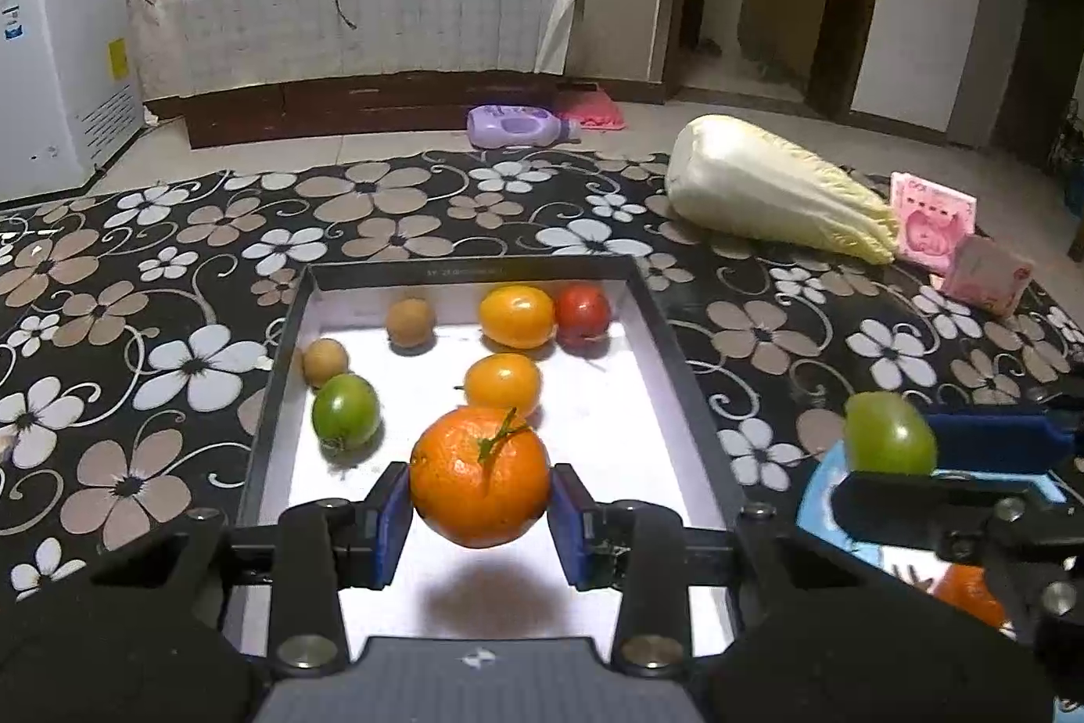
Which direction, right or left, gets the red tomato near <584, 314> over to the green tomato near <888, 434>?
Right

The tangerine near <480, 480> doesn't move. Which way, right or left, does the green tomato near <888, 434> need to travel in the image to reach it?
Left

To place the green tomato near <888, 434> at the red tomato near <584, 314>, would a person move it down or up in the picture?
Up

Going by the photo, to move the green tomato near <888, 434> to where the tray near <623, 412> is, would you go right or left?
Left

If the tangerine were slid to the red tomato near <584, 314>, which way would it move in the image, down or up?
Up

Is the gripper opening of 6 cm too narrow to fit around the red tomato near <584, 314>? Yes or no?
No

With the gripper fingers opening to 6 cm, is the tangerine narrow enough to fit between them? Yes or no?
Yes

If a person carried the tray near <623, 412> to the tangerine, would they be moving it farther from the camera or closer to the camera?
Closer

